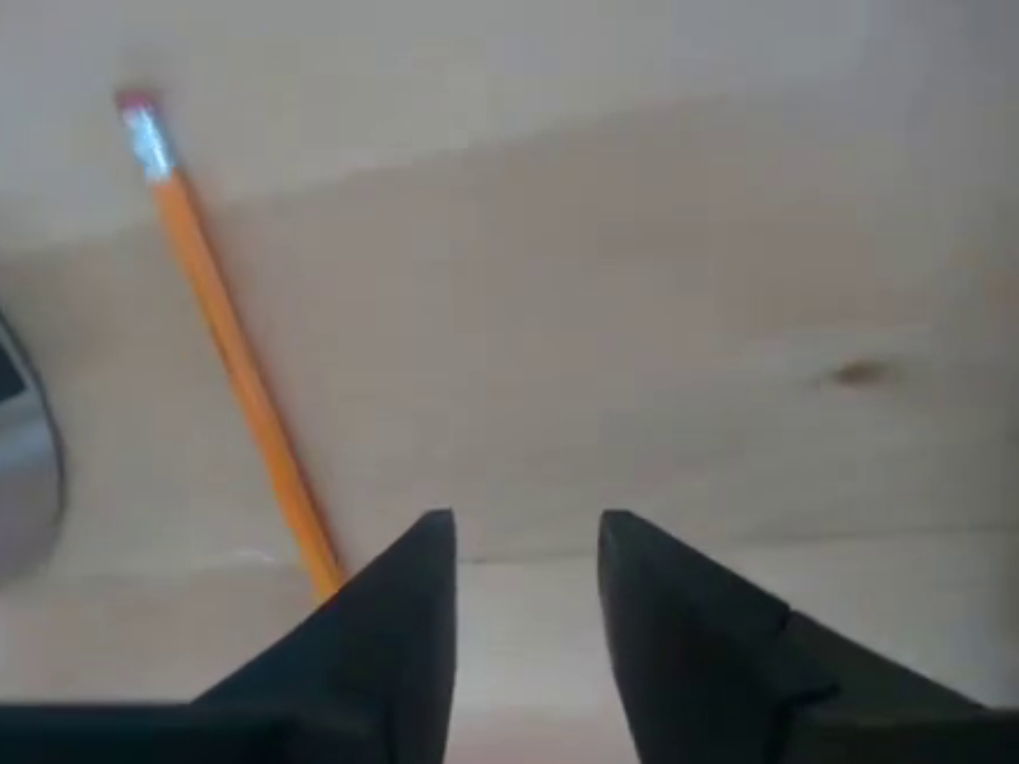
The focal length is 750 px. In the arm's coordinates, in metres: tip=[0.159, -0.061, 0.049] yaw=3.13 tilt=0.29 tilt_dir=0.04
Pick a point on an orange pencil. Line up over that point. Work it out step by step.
Orange pencil: pixel (179, 209)
Spot straight below the gripper: (578, 399)
Error right in the image ≈ -0.093 m
Error up in the image ≈ 0.039 m
Image right, in the arm's axes = (cos(yaw), sin(yaw)) = (cos(3.13), sin(3.13)) = (-1.000, 0.012)
Image up, in the arm's axes = (-sin(yaw), cos(yaw)) = (-0.012, -1.000)
Move = error right · image right + error up · image up = -0.093 · (-1.000, 0.012) + 0.039 · (-0.012, -1.000) = (0.093, -0.040) m
Target = tip + move = (0.159, -0.061) + (0.093, -0.040) = (0.252, -0.101) m
Distance to move = √(0.093² + (-0.040)²) = 0.101 m
Lined up before moving (within 0.02 m)? 0.101 ≥ 0.02, so no
